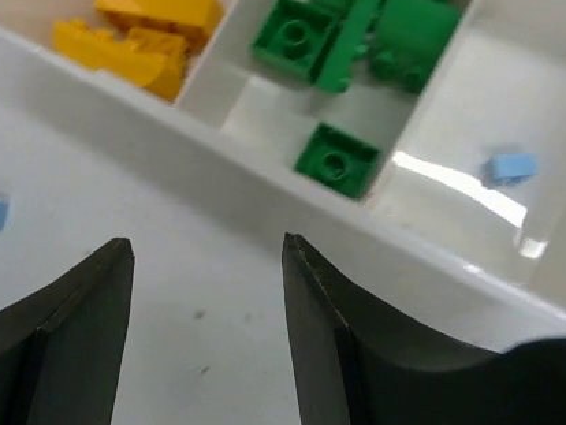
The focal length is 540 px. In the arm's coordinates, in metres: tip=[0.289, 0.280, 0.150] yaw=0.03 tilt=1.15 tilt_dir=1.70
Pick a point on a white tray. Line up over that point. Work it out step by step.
White tray: pixel (428, 243)
Where the gripper would land: (272, 281)
Error right in the picture ~ 0.062 m
Error up in the picture ~ 0.003 m
Picture right, in the arm's axes = (cos(yaw), sin(yaw)) = (cos(0.03), sin(0.03)) = (1.000, 0.030)
Picture up, in the arm's axes = (-sin(yaw), cos(yaw)) = (-0.030, 1.000)
Move = error right * picture right + error up * picture up = 0.062 * (1.000, 0.030) + 0.003 * (-0.030, 1.000) = (0.062, 0.005) m
Target = tip + move = (0.289, 0.280) + (0.062, 0.005) = (0.351, 0.285) m
Length of the move = sqrt(0.062**2 + 0.005**2) = 0.062 m
Lined up before the move (within 0.02 m)? 0.062 >= 0.02, so no
